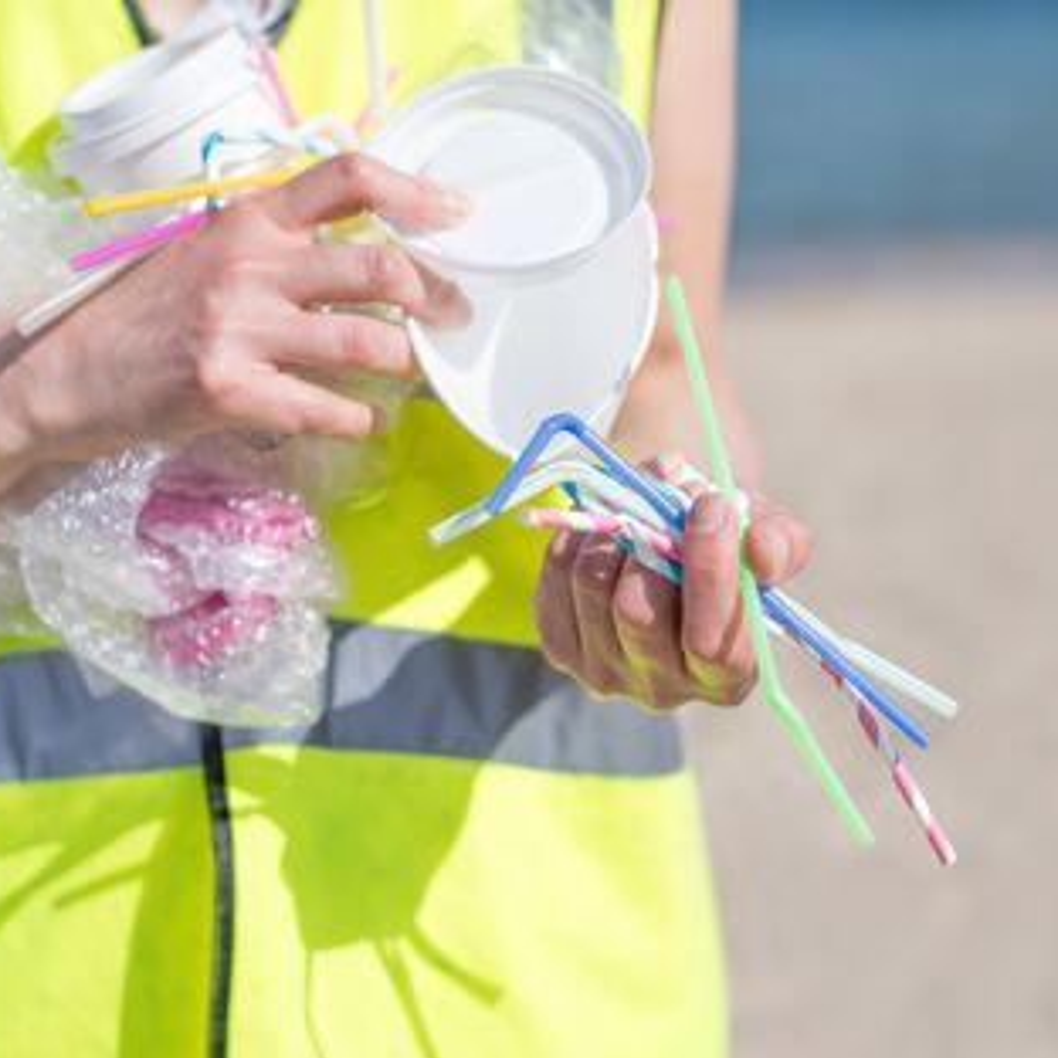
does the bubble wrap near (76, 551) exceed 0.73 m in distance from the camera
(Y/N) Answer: Y
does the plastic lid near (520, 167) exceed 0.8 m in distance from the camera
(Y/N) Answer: Y
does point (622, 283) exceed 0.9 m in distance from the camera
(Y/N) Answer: Y
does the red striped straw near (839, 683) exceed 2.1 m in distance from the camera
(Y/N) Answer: N
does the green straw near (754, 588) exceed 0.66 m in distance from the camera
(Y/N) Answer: Y
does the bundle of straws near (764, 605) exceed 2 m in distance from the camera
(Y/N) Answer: N
